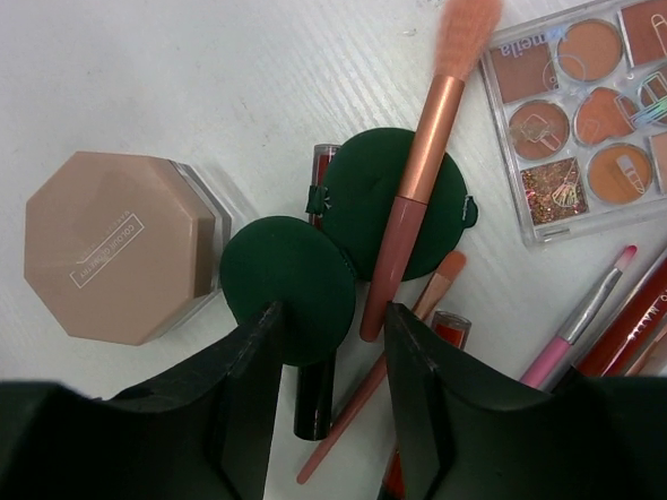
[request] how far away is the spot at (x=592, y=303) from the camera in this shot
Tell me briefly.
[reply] Somewhere near 5.8 inches.
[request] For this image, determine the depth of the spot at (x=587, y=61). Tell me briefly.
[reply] Around 5.5 inches.
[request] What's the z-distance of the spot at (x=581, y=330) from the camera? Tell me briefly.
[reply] Approximately 5.9 inches.
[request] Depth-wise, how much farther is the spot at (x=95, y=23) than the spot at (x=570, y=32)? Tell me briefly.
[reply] Roughly 1.1 inches.
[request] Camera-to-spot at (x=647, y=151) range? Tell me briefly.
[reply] 5.5 inches.
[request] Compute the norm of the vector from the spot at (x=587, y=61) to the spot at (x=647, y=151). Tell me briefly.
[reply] About 1.4 inches apart.
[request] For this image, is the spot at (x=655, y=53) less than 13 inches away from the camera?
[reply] Yes.
